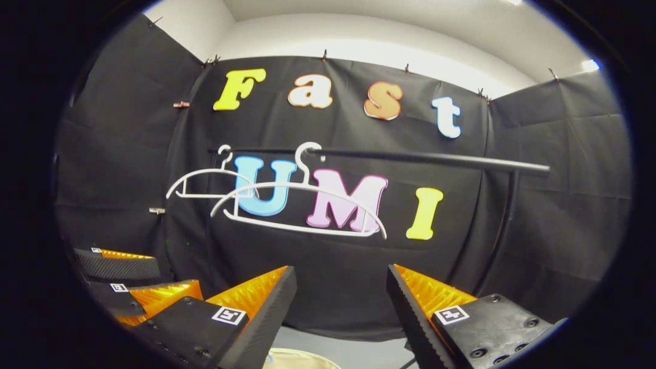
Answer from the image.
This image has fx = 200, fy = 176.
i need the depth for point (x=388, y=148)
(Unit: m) 0.866 metres.
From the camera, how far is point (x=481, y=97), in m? 0.864 metres.
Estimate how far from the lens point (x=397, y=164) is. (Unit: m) 0.860 metres.
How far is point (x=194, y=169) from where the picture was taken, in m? 0.902 metres.
